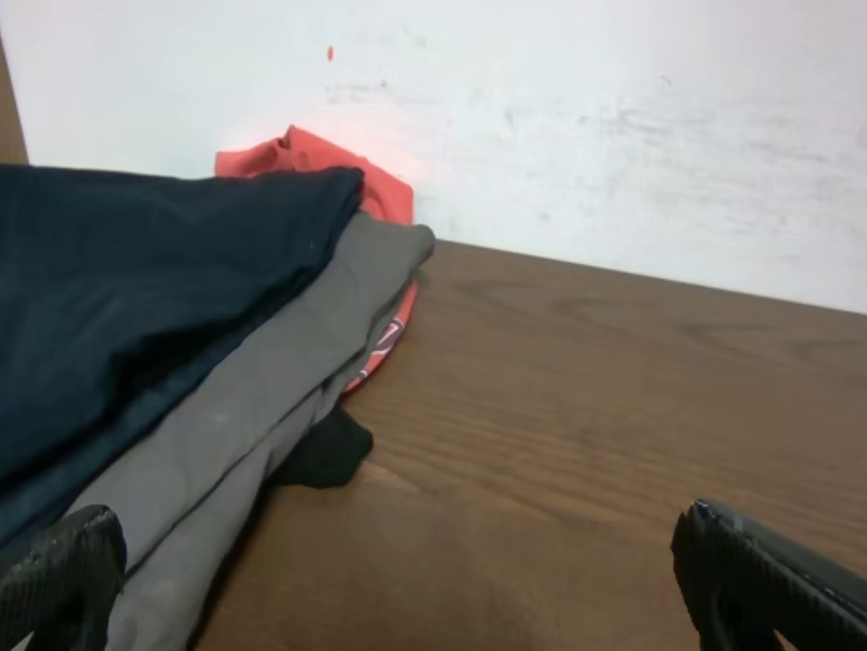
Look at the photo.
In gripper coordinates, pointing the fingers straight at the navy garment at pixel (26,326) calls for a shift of 20.2 cm left and 6.6 cm down.
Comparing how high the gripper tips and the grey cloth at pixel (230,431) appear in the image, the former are lower.
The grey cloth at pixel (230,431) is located 21.2 cm from the end effector's fingertips.
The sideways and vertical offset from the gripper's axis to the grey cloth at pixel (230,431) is 8.5 cm left and 10.2 cm down.
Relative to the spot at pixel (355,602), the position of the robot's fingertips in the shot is higher.
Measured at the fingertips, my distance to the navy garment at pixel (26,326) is 29.8 cm.
